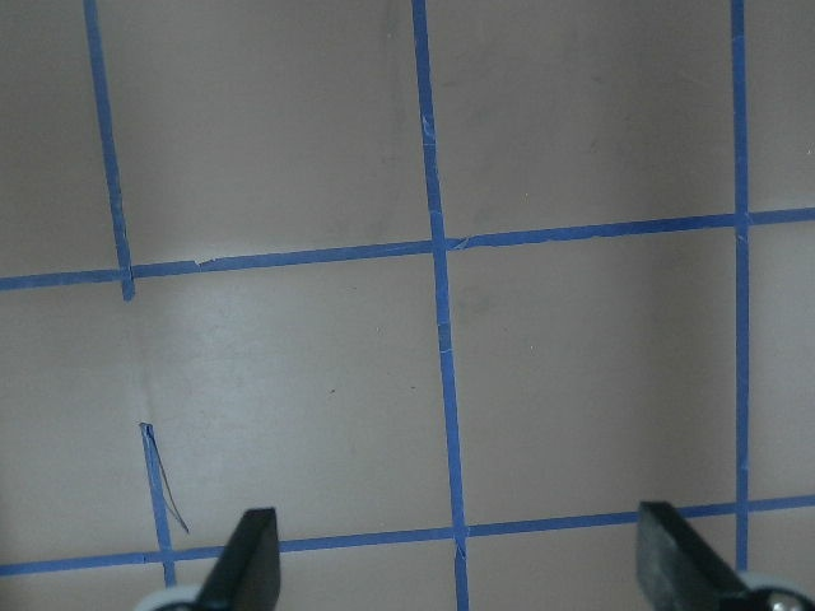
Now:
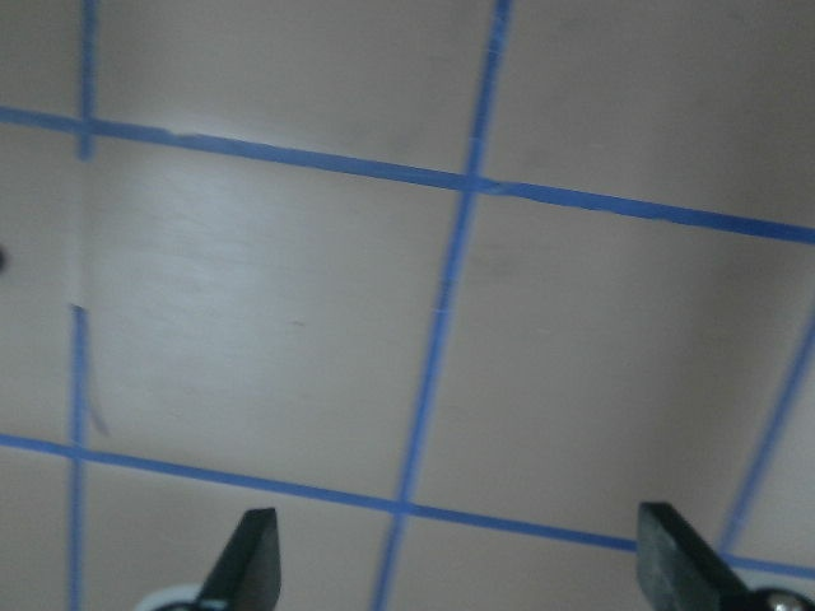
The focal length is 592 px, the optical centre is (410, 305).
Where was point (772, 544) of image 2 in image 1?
[774, 481]
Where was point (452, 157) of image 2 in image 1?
[419, 228]
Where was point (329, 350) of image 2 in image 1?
[359, 407]
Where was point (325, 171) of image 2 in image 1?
[324, 263]
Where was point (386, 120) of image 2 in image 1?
[362, 213]
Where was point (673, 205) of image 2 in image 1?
[599, 223]
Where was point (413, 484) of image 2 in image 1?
[462, 507]
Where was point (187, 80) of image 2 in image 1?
[203, 221]
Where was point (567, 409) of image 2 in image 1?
[567, 407]
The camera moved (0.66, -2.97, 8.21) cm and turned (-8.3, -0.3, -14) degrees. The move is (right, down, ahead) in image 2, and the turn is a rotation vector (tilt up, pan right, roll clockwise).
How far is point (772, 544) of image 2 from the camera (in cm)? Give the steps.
Same point in image 1: (774, 481)
Lens distortion: small
With the camera's turn undone = (774, 481) rotated by (8.3, 0.3, 14) degrees = (722, 471)
Parallax in y = 471 - 544 = -73 px
Pixels from centre = 471 - 305 = 166 px
Depth = (focal length × move down - pixels from centre × move ahead) / parallax = (592 × (-2.97) - 166 × 8.21) / (-73) = (-1758.24 - 1362.86) / (-73) = -3121.1 / (-73) = 42.8 cm
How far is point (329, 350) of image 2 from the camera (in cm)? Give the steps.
Same point in image 1: (359, 407)
Lens distortion: small
With the camera's turn undone = (359, 407) rotated by (8.3, 0.3, 14) degrees = (350, 306)
Parallax in y = 306 - 350 = -44 px
Pixels from centre = 306 - 305 = 1 px
Depth = (focal length × move down - pixels from centre × move ahead) / parallax = (592 × (-2.97) - 1 × 8.21) / (-44) = (-1758.24 - 8.21) / (-44) = -1766.45 / (-44) = 40.1 cm
